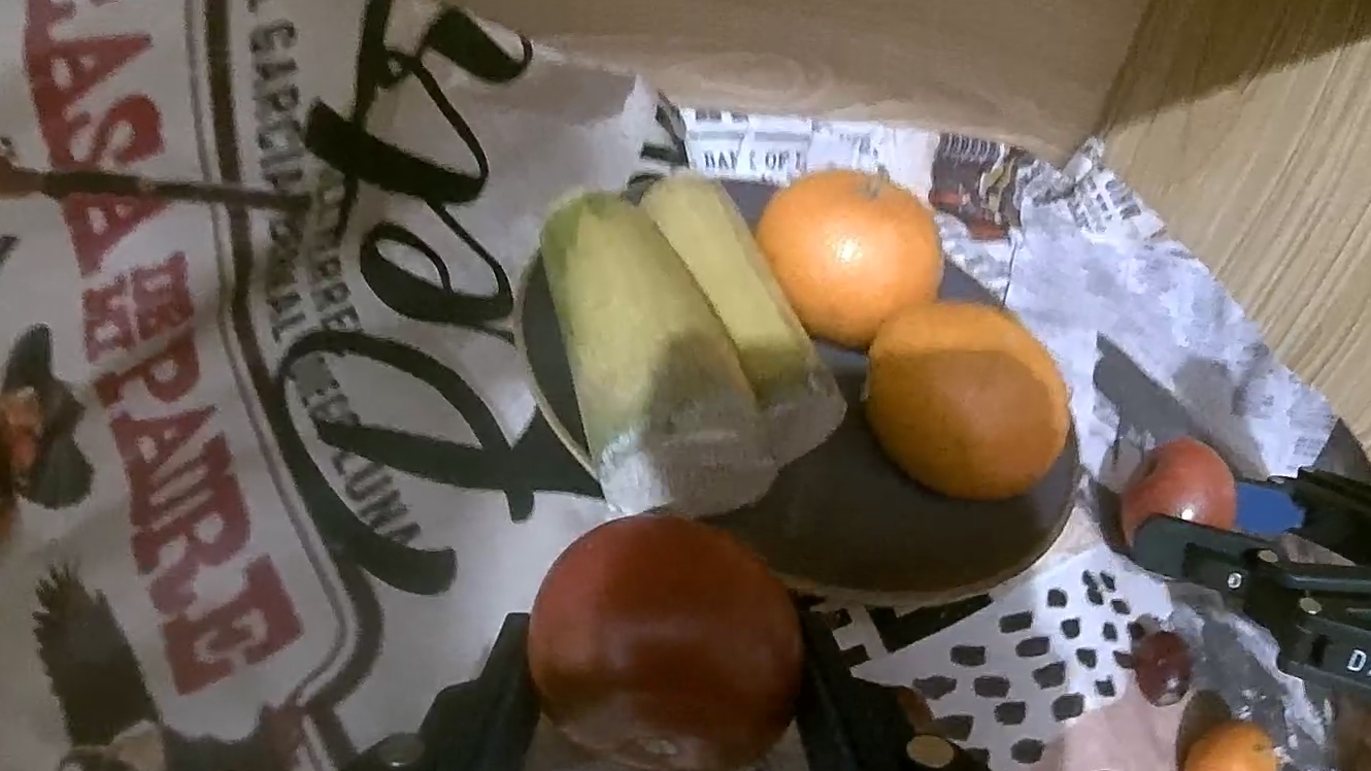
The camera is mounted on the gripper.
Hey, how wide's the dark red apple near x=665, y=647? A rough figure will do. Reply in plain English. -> The physical width of the dark red apple near x=665, y=647 comes out to 4 cm.
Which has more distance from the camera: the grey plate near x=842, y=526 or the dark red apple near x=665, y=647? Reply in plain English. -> Between the dark red apple near x=665, y=647 and the grey plate near x=842, y=526, the greater distance from the camera belongs to the grey plate.
